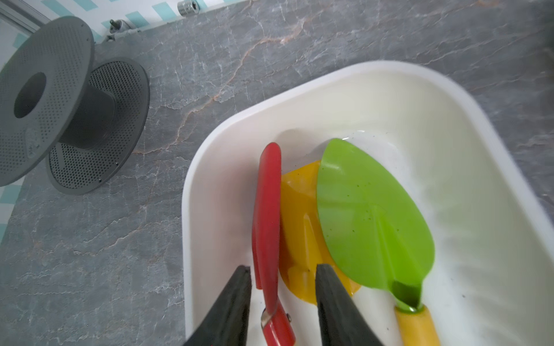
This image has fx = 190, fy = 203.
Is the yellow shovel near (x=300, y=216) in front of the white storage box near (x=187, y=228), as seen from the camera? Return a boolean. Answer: False
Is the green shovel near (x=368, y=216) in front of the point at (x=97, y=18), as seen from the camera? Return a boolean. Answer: True
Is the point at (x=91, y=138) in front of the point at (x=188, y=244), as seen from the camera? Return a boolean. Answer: False
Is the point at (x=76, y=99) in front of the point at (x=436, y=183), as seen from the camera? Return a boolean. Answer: False
